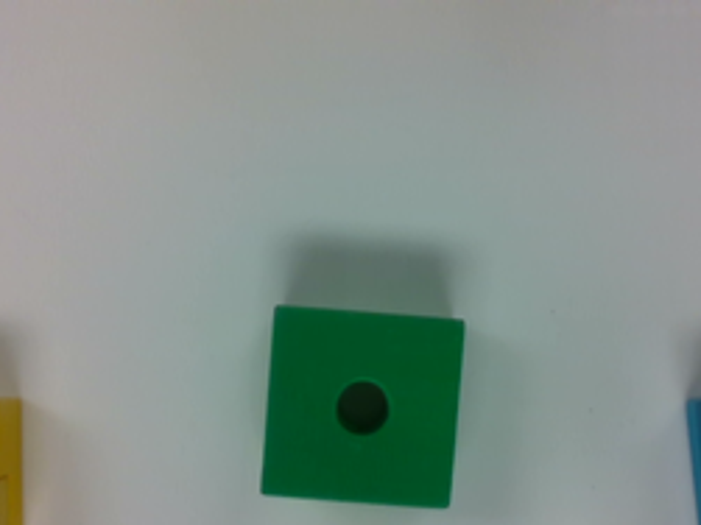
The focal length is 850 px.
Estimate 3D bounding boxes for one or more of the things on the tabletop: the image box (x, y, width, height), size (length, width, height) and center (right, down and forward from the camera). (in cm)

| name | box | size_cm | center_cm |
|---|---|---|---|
| green cube block | [263, 307, 201, 201] | [5.9, 5.9, 3.0] | [0.4, 4.6, 27.8] |

